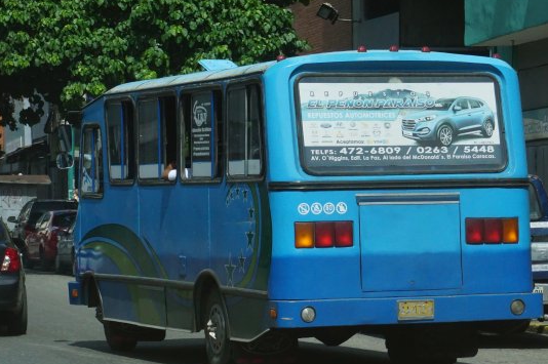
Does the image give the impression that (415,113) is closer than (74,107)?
Yes

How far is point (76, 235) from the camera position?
1756cm

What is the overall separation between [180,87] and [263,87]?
1.83 meters

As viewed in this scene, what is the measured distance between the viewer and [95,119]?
16.7m

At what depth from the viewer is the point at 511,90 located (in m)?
13.4

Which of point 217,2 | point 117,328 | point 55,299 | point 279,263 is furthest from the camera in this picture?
point 217,2

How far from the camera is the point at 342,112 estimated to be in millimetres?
12885

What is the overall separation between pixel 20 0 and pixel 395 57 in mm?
21806

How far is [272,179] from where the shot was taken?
41.3 ft

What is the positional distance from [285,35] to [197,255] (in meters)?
19.7

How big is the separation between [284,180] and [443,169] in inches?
54.9

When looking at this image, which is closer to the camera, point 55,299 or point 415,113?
point 415,113

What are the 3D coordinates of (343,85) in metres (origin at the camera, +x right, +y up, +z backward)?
(0.56, 0.78, -12.92)

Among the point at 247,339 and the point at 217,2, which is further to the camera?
the point at 217,2

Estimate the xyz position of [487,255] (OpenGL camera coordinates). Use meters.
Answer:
(1.74, -0.60, -12.97)

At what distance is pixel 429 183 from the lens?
42.4ft

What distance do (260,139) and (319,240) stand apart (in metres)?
0.98

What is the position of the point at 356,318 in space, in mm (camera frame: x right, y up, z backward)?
(650, -1073, -12527)

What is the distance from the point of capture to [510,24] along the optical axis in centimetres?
2707

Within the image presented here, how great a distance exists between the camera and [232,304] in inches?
525

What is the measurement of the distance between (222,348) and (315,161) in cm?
192

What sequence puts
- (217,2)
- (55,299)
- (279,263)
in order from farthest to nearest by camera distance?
(217,2) → (55,299) → (279,263)

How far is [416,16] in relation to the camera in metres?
35.5
